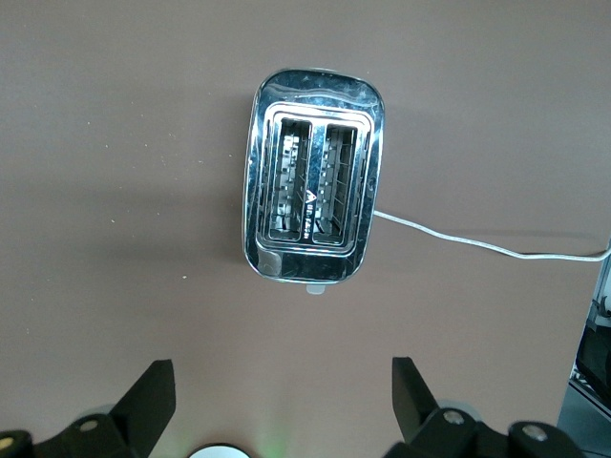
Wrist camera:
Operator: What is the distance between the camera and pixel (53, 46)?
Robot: Somewhere near 53.3 cm.
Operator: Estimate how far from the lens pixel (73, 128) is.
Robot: Pixel (73, 128) sits about 55.6 cm away.
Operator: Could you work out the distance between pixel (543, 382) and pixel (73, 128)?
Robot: The distance is about 95.5 cm.
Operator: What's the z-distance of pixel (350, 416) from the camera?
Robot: Close to 70.5 cm.
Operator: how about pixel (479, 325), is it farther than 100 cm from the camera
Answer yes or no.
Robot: no
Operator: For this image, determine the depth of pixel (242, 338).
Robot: I'd say 65.3 cm.
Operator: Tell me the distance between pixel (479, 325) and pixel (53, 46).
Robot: Around 83.6 cm.
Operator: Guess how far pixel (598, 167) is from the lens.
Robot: Looks like 63.7 cm.
